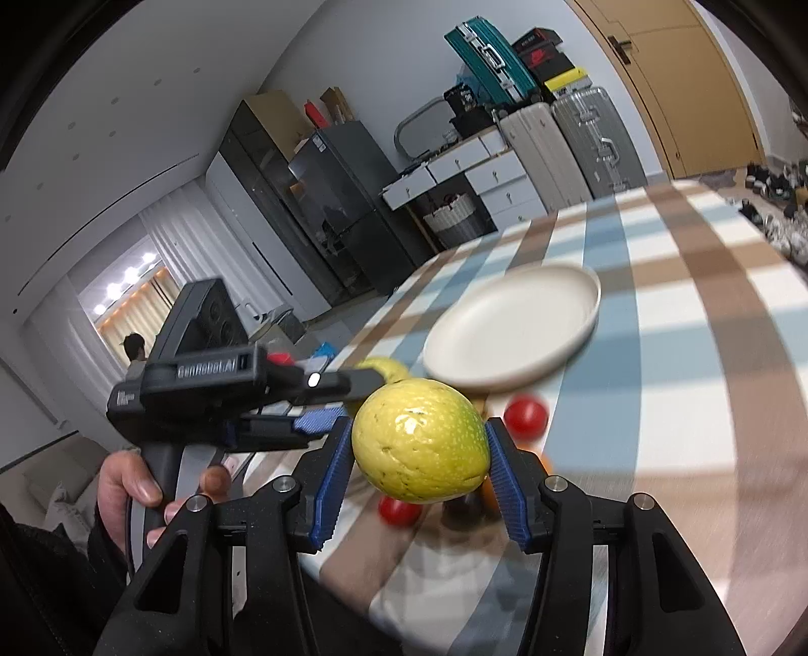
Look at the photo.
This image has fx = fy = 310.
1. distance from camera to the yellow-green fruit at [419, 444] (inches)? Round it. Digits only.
4
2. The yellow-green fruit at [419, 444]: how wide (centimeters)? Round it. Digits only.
5
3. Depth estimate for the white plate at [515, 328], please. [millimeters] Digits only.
314
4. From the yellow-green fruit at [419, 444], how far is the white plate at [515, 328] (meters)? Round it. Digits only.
0.24
